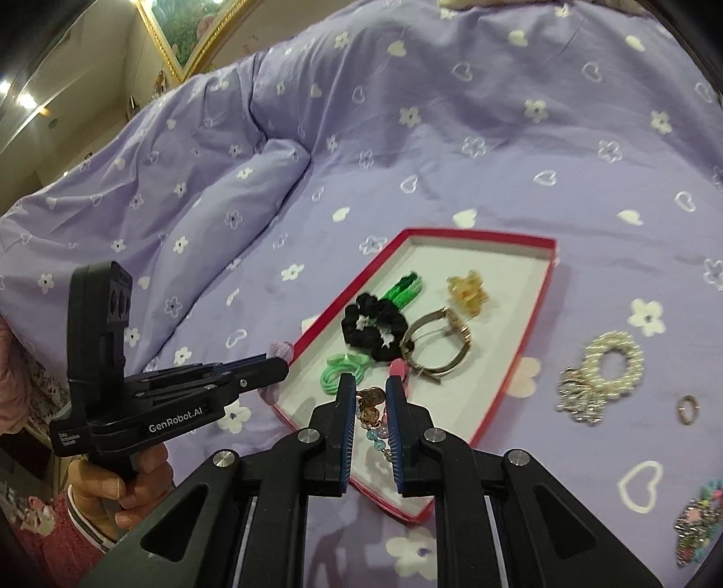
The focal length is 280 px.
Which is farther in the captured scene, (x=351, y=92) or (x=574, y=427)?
(x=351, y=92)

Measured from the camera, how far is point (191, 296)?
0.532 metres

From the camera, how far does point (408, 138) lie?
45.7 cm

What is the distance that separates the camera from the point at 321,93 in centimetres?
50.4

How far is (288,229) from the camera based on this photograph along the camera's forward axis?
0.583 meters

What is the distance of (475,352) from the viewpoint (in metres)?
0.228

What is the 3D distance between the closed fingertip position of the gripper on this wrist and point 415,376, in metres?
0.116

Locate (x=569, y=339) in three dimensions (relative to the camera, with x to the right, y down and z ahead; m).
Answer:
(0.170, 0.025, 0.189)

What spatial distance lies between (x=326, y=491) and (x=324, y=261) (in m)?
0.398

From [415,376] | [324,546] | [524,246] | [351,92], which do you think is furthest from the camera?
[351,92]

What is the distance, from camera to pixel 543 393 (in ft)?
0.564

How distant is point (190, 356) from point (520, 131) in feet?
2.260

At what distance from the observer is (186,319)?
1.677 feet

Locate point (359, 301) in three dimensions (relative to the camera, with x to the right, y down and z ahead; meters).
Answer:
(-0.009, -0.009, 0.299)

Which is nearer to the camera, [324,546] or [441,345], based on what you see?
[324,546]

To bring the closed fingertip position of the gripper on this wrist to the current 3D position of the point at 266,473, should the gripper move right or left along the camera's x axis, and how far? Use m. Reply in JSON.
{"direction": "left", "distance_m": 0.027}

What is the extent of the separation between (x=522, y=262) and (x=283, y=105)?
725 mm

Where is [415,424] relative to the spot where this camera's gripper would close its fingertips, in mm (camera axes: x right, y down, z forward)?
(15, 0, -45)

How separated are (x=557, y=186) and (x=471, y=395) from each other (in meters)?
0.317

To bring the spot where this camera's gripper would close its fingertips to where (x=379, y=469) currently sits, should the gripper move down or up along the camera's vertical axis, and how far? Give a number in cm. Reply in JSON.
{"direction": "down", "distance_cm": 8.4}

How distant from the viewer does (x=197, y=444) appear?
0.858 feet

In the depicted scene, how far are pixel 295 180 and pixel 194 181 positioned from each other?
0.312 meters

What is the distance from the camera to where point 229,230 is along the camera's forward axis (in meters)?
0.576

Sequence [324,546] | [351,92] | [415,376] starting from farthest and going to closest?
1. [351,92]
2. [415,376]
3. [324,546]

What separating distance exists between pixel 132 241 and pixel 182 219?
0.517 ft

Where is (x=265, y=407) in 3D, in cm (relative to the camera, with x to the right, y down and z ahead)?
(-11.1, 10.6, 27.7)

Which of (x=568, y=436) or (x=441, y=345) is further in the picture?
(x=441, y=345)
